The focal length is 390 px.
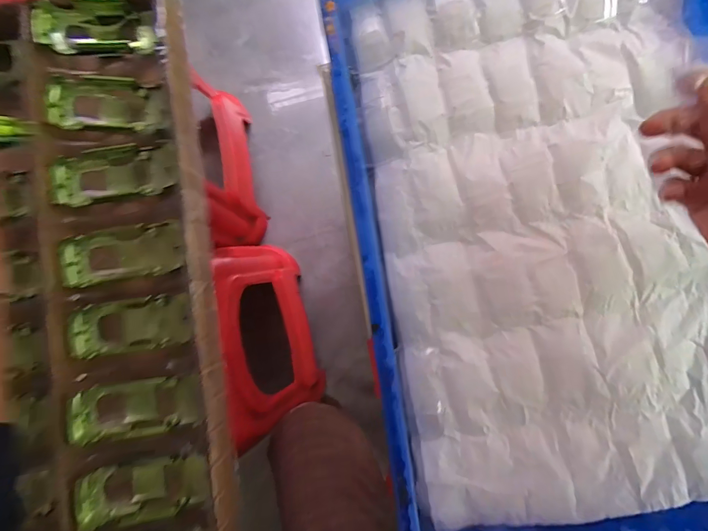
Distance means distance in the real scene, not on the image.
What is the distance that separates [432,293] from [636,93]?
254 mm

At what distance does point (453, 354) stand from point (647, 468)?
178 millimetres

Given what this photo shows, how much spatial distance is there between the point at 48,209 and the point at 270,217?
0.53 metres

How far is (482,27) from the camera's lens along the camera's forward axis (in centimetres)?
36.3

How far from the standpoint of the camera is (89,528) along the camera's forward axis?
388mm

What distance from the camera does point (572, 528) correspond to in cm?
32.1

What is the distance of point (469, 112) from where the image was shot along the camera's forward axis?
13.97 inches

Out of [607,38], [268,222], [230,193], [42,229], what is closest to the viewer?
[607,38]

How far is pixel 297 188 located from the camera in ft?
3.14

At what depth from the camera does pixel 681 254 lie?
12.85 inches

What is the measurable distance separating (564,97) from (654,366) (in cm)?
24.0

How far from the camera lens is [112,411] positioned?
41.0cm

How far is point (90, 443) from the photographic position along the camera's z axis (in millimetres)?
386

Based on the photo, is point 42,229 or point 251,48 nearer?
point 42,229

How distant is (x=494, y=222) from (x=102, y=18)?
1.602 ft

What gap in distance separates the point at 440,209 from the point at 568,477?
0.25 metres

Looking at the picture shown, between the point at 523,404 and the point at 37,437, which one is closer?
the point at 523,404

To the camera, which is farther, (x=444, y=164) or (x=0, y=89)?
(x=0, y=89)

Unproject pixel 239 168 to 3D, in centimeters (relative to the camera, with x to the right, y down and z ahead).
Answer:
(-23.5, -19.9, 80.4)

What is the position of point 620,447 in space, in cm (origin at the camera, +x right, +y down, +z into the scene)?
(22.2, 15.2, 32.7)

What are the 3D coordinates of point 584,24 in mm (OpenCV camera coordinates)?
(210, -220, 358)

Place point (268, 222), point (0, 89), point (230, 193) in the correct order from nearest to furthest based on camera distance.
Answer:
point (0, 89), point (230, 193), point (268, 222)

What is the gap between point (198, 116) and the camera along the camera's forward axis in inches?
36.57
